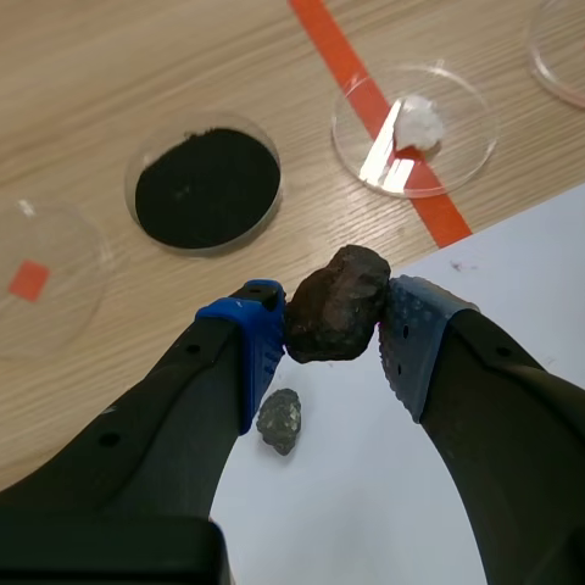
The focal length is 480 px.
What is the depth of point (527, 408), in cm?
8.8
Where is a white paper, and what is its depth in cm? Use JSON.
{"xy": [530, 306], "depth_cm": 23.7}
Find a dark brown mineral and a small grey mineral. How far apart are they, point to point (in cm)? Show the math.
Dark brown mineral: pixel (339, 306), depth ≈ 13.8 cm
Small grey mineral: pixel (280, 419), depth ≈ 21.1 cm
Offset across the image ≈ 5.4 cm
Depth offset = 21.1 − 13.8 = 7.3 cm
Straight-line distance = √(offset across the image² + depth offset²) = √(5.4² + 7.3²) = 9.1 cm
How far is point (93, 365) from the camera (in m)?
0.246
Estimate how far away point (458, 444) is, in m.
0.114
